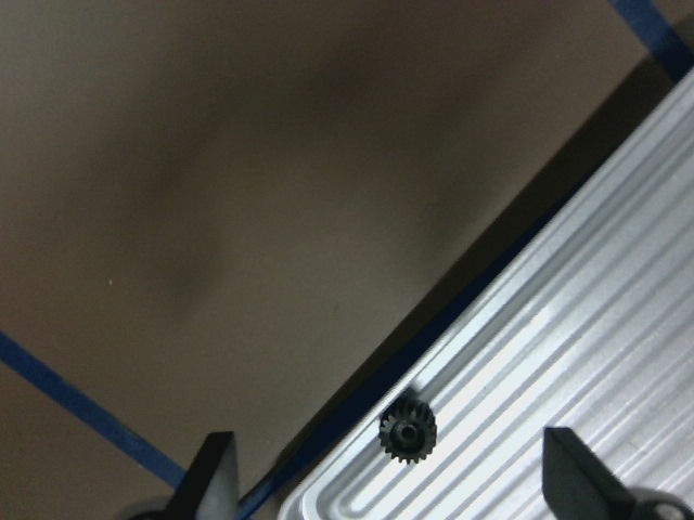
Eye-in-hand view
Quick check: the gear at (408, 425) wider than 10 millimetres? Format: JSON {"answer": true}
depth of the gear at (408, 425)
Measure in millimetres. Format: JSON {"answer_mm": 188}
